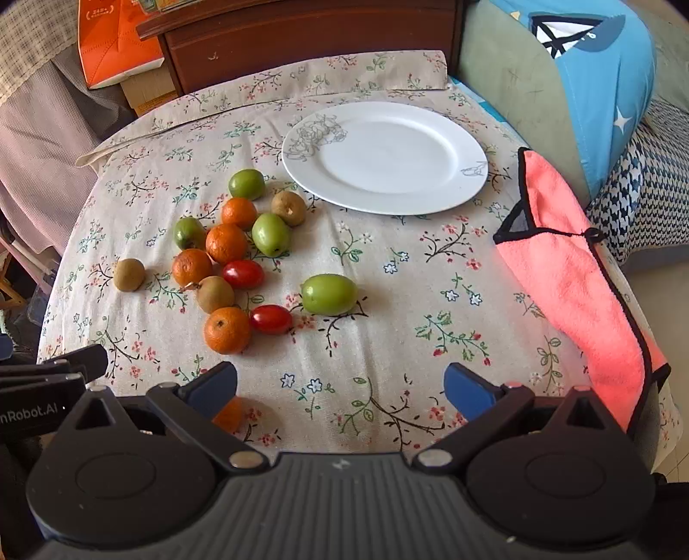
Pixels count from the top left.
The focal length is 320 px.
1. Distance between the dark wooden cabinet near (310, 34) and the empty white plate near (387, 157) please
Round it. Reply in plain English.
roughly 25 cm
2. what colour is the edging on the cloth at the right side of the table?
the edging on that cloth is black.
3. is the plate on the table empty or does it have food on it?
it's empty
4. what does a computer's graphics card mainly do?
it handles the processing needed to draw images and video on the screen.
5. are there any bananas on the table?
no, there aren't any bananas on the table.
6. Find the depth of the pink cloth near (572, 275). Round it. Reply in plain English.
About 19 cm.
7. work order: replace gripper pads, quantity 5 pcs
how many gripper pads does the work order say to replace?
5 pcs
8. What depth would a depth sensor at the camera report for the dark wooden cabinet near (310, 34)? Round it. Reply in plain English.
Approximately 34 cm.
